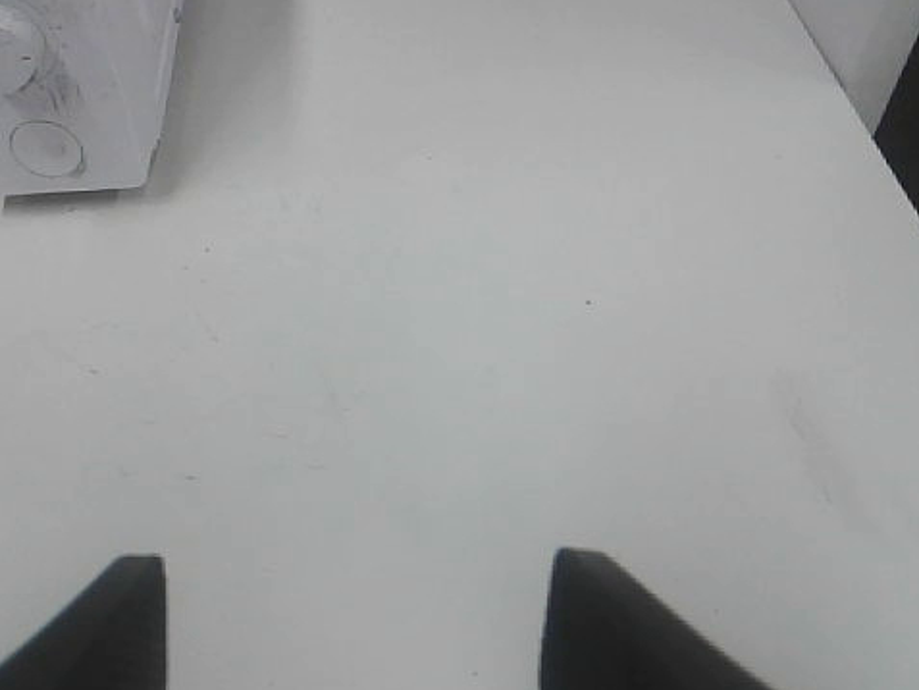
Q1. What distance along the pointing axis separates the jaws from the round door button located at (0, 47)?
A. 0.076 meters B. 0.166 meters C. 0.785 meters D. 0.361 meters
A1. D. 0.361 meters

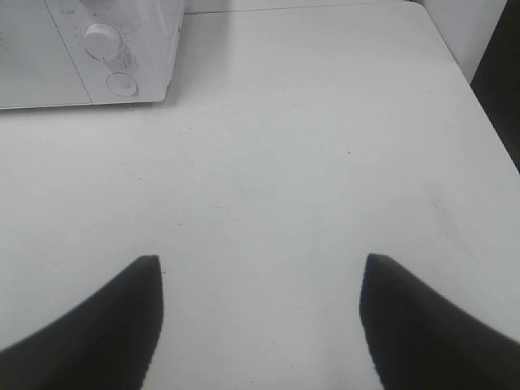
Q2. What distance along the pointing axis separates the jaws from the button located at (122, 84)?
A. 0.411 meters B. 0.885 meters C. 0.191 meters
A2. A. 0.411 meters

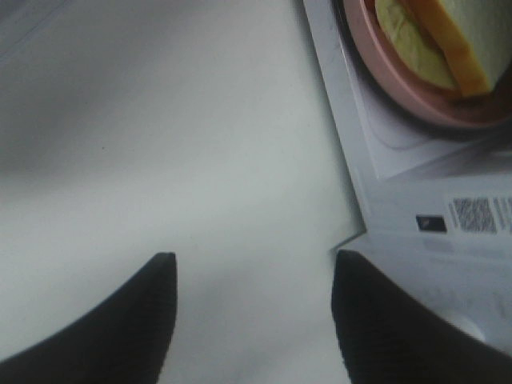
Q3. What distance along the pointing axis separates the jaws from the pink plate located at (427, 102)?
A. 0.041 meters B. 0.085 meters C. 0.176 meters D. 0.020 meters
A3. C. 0.176 meters

